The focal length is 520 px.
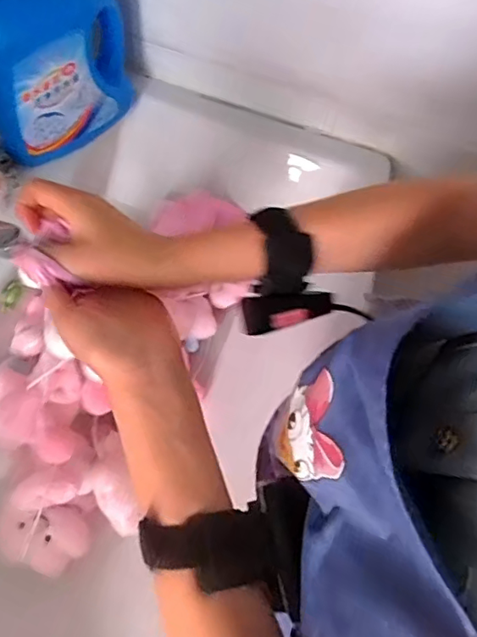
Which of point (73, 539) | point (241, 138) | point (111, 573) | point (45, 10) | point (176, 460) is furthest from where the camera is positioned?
point (241, 138)

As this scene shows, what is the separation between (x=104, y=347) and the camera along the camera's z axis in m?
0.317

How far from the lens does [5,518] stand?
50.9 cm

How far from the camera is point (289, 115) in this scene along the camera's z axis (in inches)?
25.69

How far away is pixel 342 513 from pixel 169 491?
91 millimetres

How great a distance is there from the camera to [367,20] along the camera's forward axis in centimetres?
50.0

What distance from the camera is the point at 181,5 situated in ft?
1.844

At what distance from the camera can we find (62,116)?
22.21 inches

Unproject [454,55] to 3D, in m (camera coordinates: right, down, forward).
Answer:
(0.214, -0.264, 0.511)

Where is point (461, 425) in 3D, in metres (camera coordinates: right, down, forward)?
(0.089, 0.041, 0.235)

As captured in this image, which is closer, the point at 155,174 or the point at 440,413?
the point at 440,413

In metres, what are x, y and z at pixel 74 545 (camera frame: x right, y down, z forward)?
(-0.161, 0.214, 0.526)

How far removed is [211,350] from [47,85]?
358 millimetres

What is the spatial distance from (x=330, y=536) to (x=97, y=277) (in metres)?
0.207

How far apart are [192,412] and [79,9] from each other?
1.392 ft

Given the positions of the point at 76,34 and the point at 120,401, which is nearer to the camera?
the point at 120,401

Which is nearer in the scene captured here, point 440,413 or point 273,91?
point 440,413

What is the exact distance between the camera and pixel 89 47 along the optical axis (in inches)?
20.77

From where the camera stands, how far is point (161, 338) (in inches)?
13.43

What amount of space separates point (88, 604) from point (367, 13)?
652 millimetres

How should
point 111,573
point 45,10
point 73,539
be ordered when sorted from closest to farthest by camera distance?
point 45,10 < point 73,539 < point 111,573

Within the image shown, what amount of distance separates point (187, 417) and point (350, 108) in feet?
1.488

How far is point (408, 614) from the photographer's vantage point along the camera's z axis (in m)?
0.209
